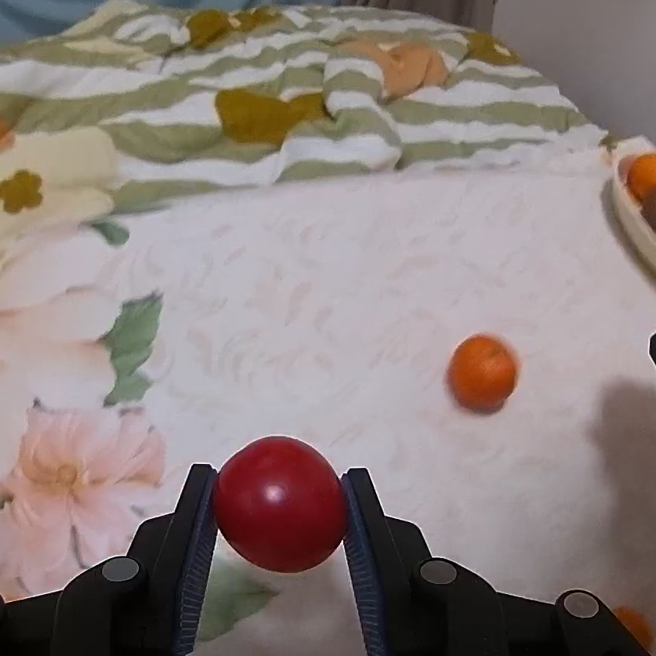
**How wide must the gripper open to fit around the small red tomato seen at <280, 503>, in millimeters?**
Roughly 29 mm

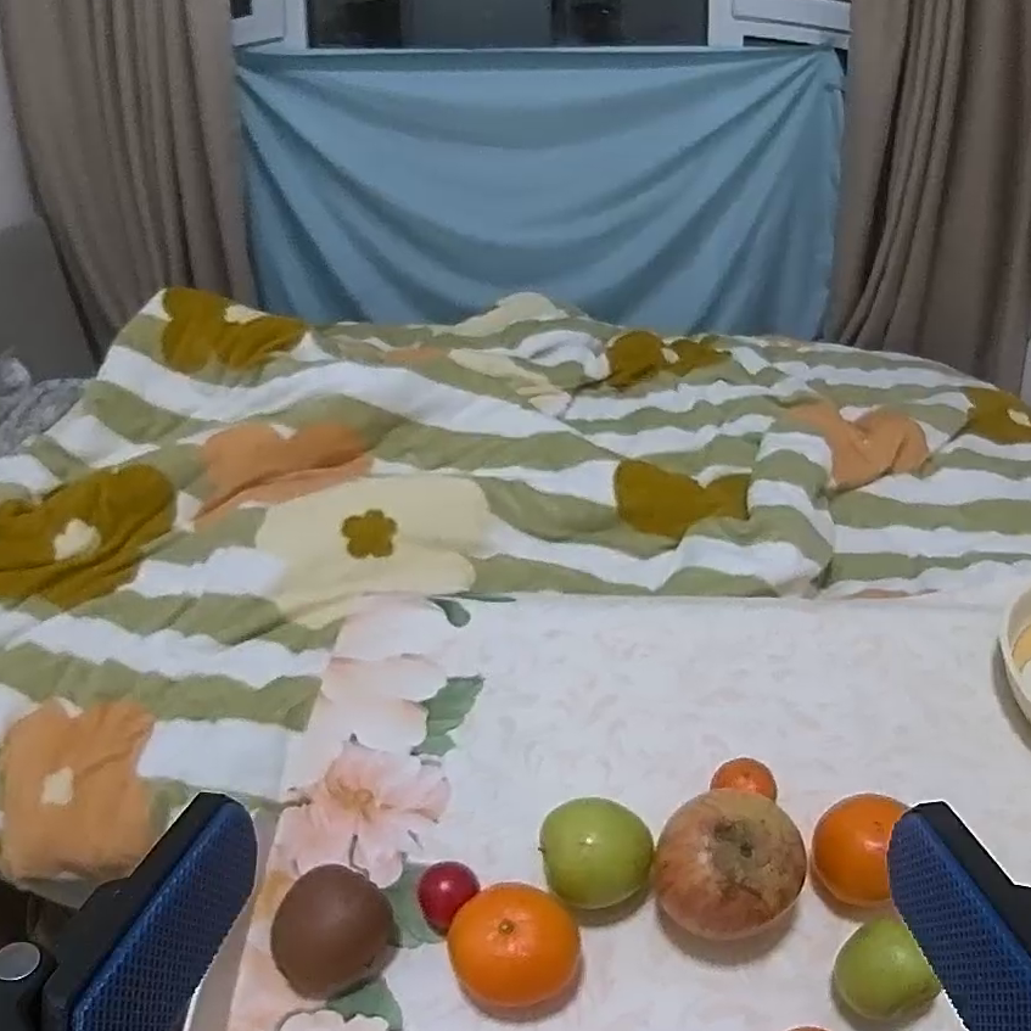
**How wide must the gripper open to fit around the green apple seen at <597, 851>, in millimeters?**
Roughly 53 mm

